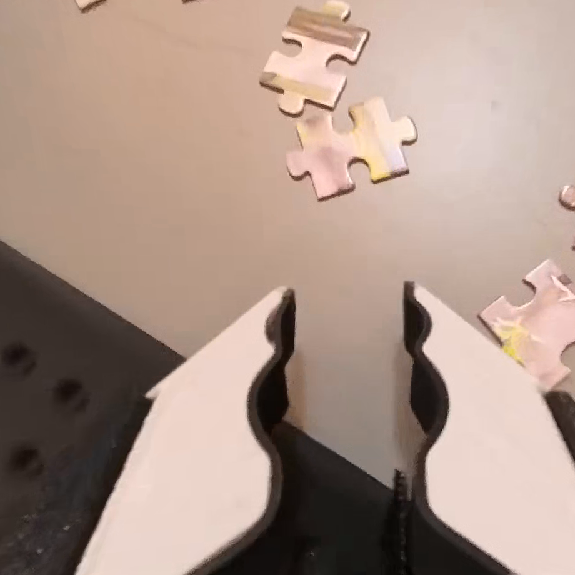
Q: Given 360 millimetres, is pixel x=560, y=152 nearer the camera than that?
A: Yes
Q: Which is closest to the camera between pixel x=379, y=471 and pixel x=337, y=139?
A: Pixel x=379, y=471
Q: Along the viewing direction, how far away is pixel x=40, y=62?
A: About 227 millimetres
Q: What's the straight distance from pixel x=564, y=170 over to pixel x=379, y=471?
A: About 122 millimetres
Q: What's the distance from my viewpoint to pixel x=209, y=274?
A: About 188 millimetres
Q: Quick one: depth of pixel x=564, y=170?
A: About 170 millimetres
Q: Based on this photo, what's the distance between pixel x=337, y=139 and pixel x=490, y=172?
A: About 56 millimetres
